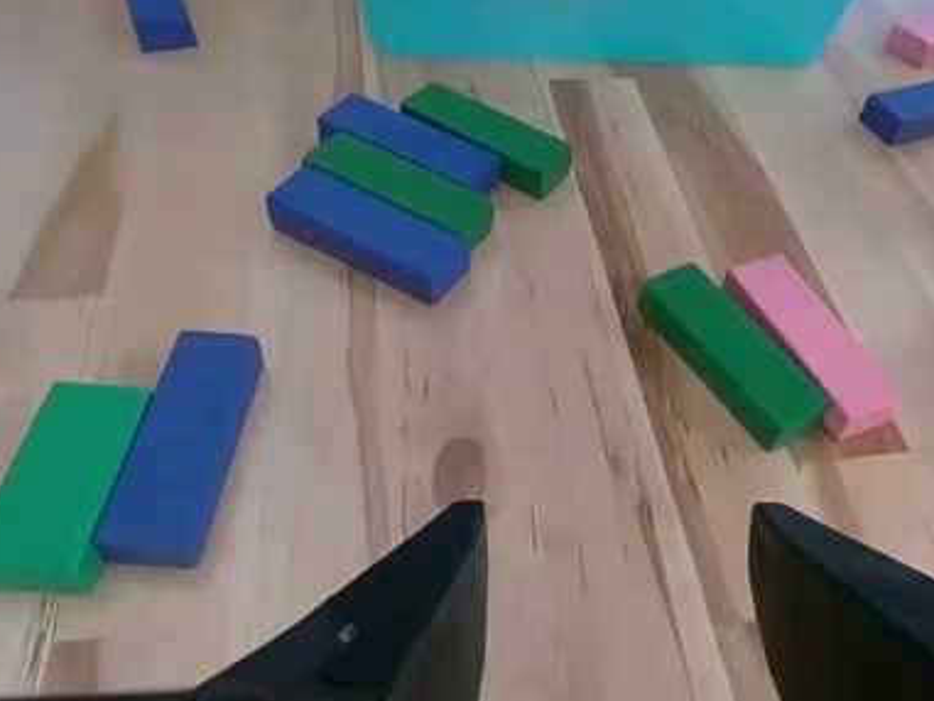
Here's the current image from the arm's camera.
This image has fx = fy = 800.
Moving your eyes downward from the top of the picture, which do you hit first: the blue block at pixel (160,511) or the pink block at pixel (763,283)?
The pink block
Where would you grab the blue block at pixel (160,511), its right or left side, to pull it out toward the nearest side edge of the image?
Left
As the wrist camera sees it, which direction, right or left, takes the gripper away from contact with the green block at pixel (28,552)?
Right
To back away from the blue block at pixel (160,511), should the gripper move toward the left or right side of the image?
Right
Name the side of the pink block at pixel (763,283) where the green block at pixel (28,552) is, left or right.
Left
